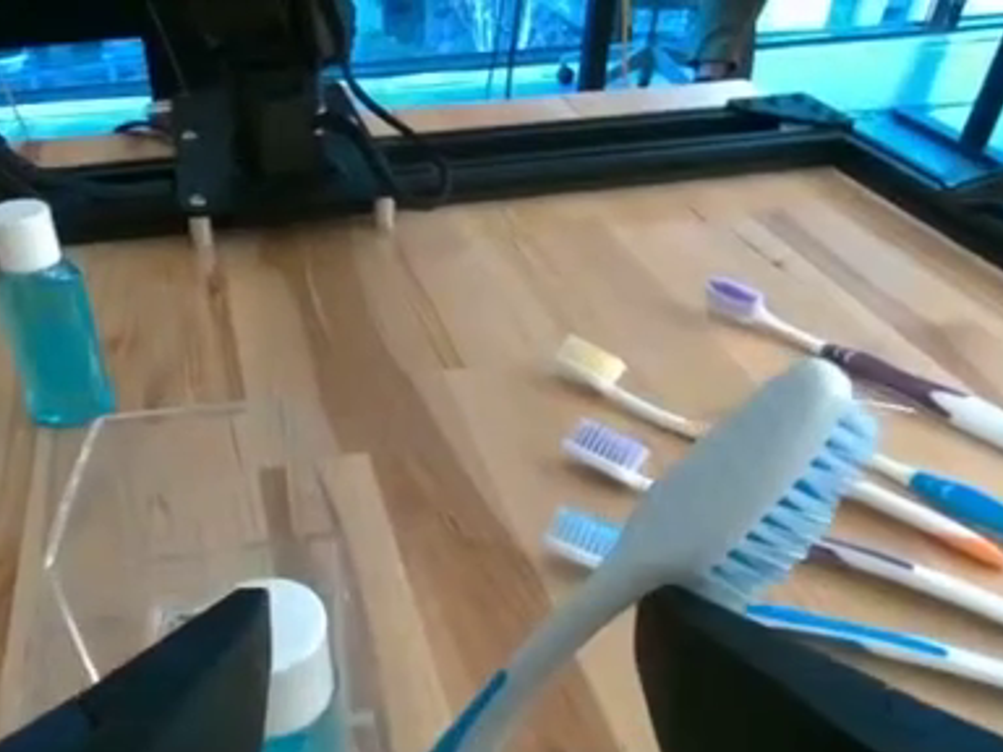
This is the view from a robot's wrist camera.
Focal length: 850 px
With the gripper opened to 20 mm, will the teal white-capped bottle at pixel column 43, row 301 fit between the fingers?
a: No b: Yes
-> a: No
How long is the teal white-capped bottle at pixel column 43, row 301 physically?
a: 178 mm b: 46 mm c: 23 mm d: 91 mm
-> d: 91 mm
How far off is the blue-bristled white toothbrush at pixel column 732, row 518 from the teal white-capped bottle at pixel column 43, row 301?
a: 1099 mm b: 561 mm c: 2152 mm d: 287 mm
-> d: 287 mm
